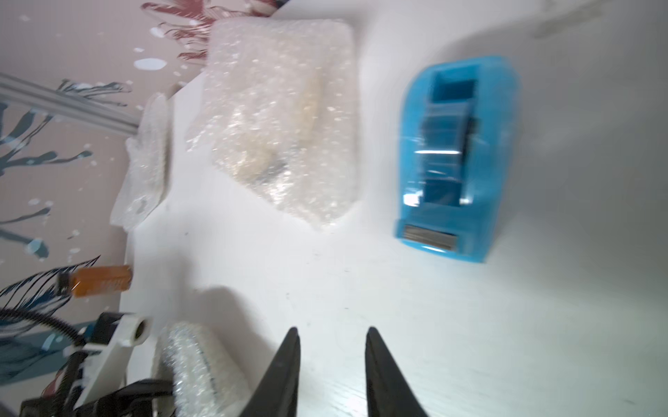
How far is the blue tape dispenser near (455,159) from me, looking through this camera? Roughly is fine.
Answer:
About 11 centimetres.
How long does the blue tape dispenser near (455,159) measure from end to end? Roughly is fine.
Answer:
Somewhere around 9 centimetres.
